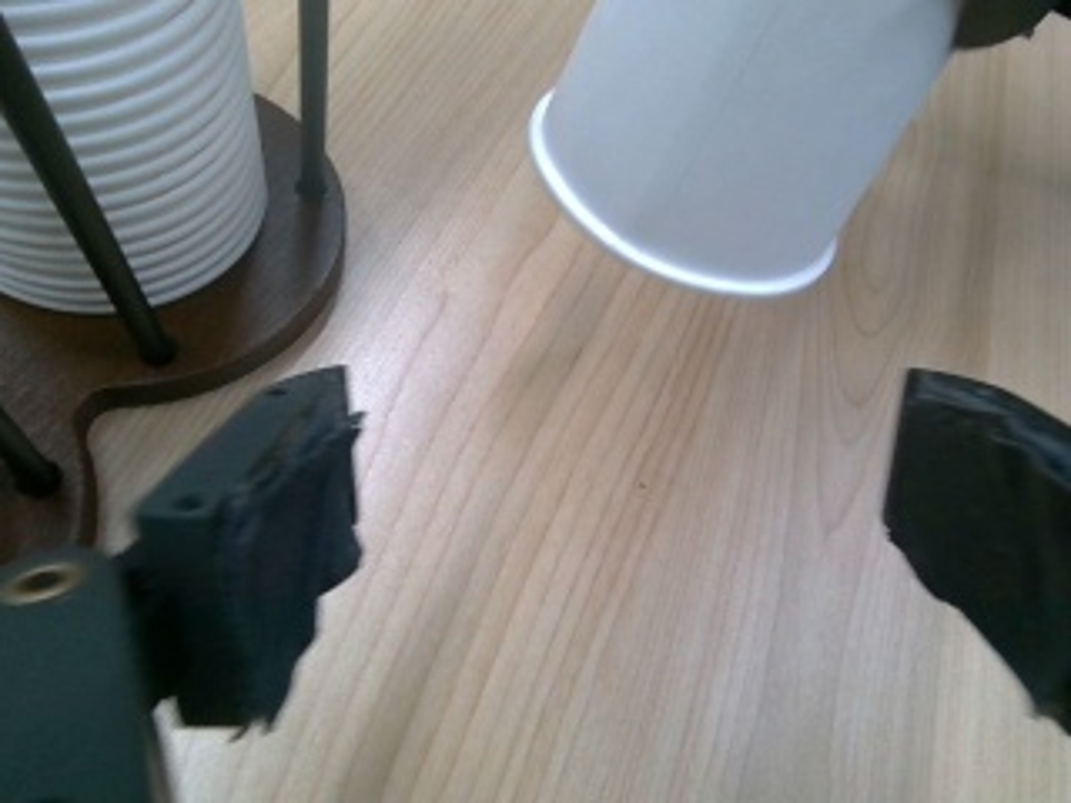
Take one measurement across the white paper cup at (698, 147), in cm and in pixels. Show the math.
Physical size ≈ 6.7 cm
Endpoints: (533, 147), (888, 147)
Apparent size = 888 − 533 = 355 px
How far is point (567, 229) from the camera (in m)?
0.237
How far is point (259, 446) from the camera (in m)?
0.074
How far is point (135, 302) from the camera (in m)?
0.152
